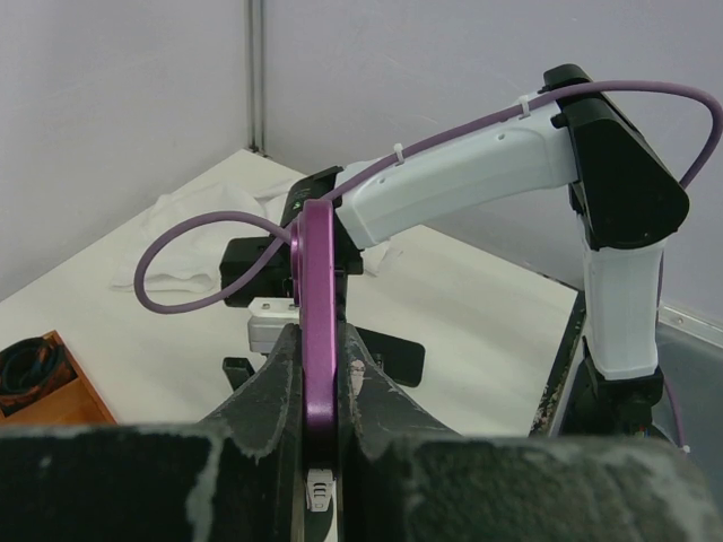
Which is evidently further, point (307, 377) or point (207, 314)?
point (207, 314)

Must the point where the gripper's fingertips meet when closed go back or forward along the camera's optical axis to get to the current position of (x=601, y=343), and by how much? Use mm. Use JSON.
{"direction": "forward", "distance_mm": 348}

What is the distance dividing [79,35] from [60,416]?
487mm

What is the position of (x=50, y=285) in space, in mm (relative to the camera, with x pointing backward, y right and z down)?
(-686, -459, 21)

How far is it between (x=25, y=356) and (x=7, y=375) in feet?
0.089

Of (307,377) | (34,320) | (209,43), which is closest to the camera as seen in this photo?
(307,377)

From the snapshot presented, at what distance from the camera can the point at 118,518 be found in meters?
0.029

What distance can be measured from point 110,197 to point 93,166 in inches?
2.54

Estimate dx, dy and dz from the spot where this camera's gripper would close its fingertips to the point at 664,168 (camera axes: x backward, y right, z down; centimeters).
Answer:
(-19.3, 21.6, -8.8)

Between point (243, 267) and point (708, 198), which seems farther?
point (708, 198)

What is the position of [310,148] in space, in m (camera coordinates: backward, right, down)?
(-1.010, -0.109, -0.255)

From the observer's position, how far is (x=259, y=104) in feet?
3.272

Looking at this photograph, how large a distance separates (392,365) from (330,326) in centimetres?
56.4

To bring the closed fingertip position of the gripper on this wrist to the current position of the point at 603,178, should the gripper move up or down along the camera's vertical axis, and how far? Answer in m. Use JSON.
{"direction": "up", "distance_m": 0.083}

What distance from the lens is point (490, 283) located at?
2.667ft

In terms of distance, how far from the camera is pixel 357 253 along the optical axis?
0.425 meters

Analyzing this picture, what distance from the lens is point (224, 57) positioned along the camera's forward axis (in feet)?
2.862

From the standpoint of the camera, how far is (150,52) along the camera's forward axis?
0.725 metres

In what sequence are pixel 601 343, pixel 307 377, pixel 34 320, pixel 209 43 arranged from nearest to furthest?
pixel 307 377 → pixel 601 343 → pixel 34 320 → pixel 209 43

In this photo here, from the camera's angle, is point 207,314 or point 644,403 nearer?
point 644,403

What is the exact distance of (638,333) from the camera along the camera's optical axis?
18.91 inches

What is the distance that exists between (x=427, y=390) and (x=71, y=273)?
0.549 meters

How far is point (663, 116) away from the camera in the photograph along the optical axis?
0.685 meters

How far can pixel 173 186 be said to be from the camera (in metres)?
0.891

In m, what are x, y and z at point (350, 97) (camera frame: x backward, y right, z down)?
(-0.897, -0.022, -0.318)

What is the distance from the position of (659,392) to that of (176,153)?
0.804m

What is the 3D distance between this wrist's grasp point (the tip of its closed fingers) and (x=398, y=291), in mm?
624
